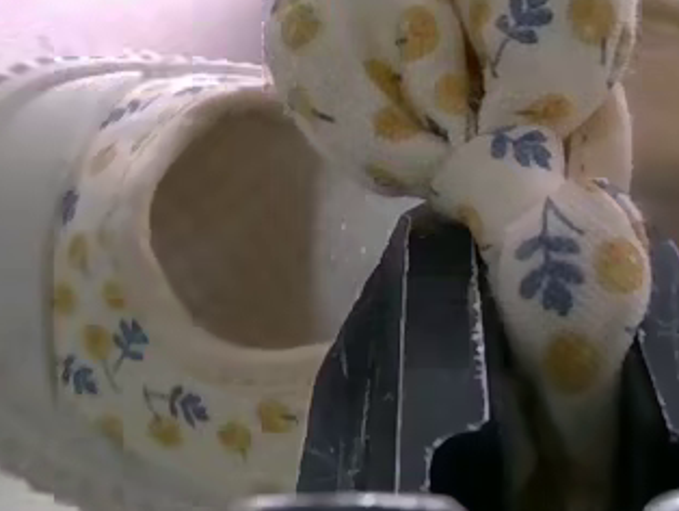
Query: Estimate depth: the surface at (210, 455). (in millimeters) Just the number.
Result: 138
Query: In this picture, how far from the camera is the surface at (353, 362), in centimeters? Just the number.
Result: 7.0
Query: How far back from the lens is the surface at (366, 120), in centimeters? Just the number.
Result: 8.8
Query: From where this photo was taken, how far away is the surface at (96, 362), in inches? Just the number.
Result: 5.7
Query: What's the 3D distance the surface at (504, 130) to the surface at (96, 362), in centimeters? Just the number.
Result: 8.9
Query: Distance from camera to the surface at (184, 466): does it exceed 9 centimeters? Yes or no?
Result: yes
